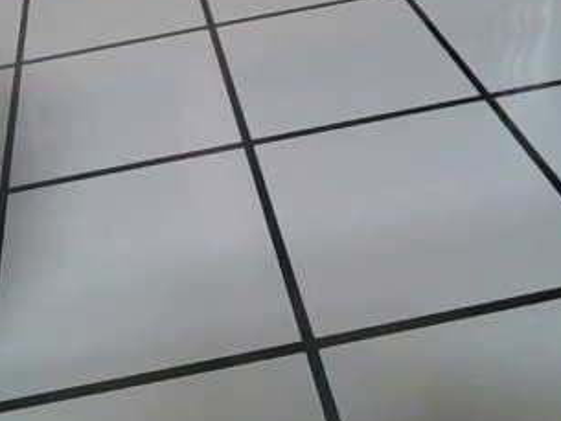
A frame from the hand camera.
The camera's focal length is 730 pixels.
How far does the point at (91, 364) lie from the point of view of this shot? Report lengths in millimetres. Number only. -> 221
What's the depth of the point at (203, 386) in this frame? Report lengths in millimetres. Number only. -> 213
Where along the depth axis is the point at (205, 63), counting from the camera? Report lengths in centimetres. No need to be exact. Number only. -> 34
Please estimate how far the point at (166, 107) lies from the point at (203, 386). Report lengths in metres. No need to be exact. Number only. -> 0.14
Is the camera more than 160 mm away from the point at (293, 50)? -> Yep
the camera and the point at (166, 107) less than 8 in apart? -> Nope
